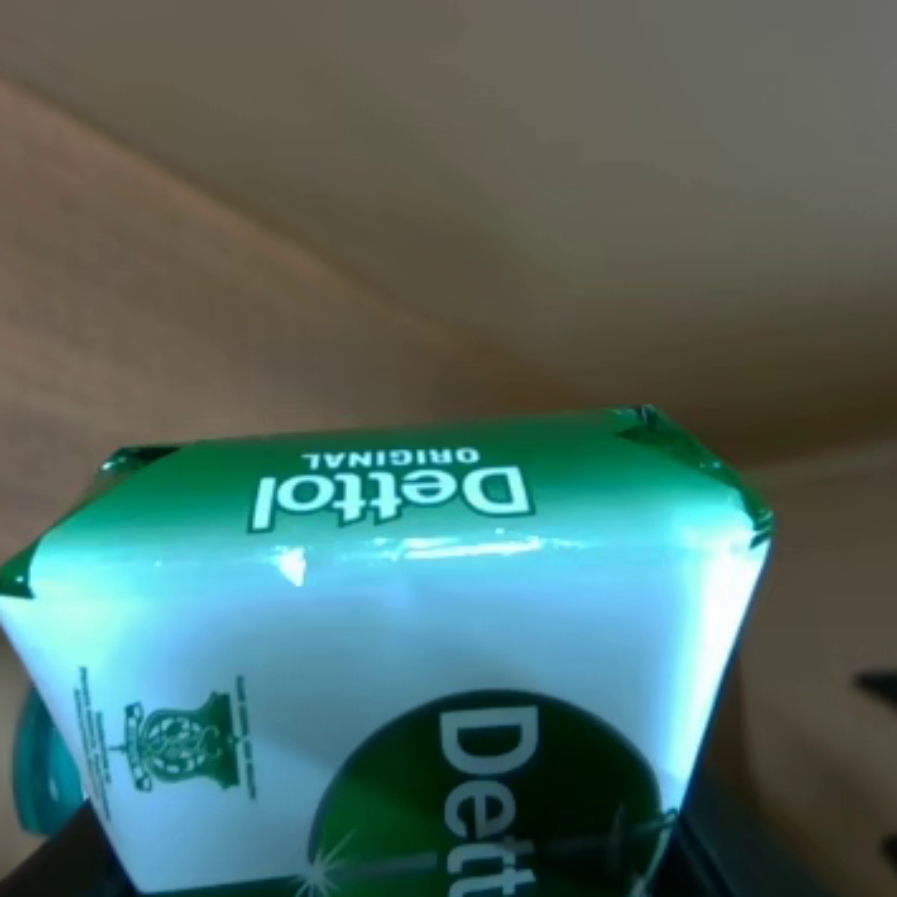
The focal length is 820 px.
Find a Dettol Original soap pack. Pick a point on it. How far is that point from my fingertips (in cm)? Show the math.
Where the fingertips would meet: at (411, 746), depth ~ 9.5 cm
Dettol Original soap pack: at (365, 630), depth ~ 5.8 cm
Ahead = object depth - fingertip depth = 5.8 - 9.5 = -3.7 cm
Right of the fingertips ~ -0.3 cm
Down from the fingertips ~ -2.1 cm
Straight-line distance = sqrt(ahead**2 + right**2 + down**2) = sqrt((-3.7)**2 + (-0.3)**2 + (-2.1)**2) = 4.3 cm
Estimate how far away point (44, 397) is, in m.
0.407
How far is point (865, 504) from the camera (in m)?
0.811
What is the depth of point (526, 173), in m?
0.500
